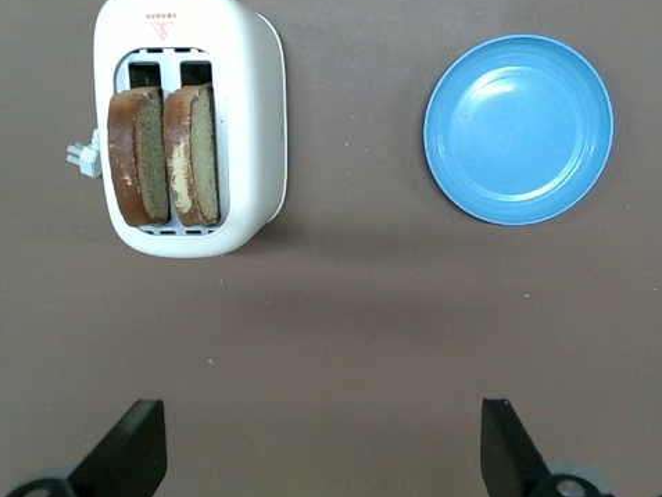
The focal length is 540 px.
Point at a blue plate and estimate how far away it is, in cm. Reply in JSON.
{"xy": [518, 118], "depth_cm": 57.1}
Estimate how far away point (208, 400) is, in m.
0.647
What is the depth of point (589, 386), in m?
0.635
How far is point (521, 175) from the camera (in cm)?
58.2
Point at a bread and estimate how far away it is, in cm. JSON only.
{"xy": [136, 153], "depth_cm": 38.1}
